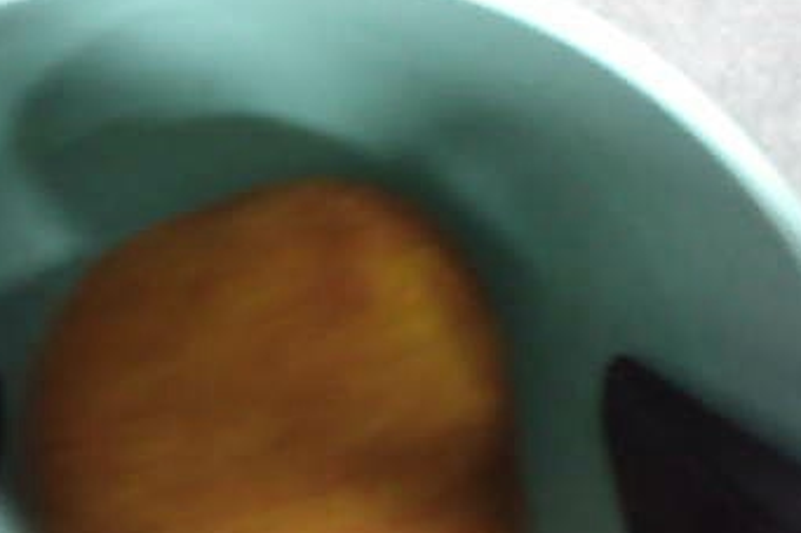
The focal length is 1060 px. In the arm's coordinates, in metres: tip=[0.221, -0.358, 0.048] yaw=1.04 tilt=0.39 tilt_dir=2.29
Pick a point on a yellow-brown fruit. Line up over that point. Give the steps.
Yellow-brown fruit: at (285, 444)
Spot straight below the gripper: (315, 394)
Error right in the picture ≈ -0.006 m
Error up in the picture ≈ 0.000 m
Picture right, in the arm's axes = (cos(yaw), sin(yaw)) = (cos(1.04), sin(1.04)) = (0.506, 0.862)
Picture up, in the arm's axes = (-sin(yaw), cos(yaw)) = (-0.862, 0.506)
Move = error right × picture right + error up × picture up = -0.006 × (0.506, 0.862) + 0.000 × (-0.862, 0.506) = (-0.003, -0.005) m
Goal = tip + move = (0.221, -0.358) + (-0.003, -0.005) = (0.218, -0.363) m
Length of the move = √((-0.003)² + (-0.005)²) = 0.006 m
Lined up to begin with (within 0.02 m)? 0.006 < 0.02, so yes
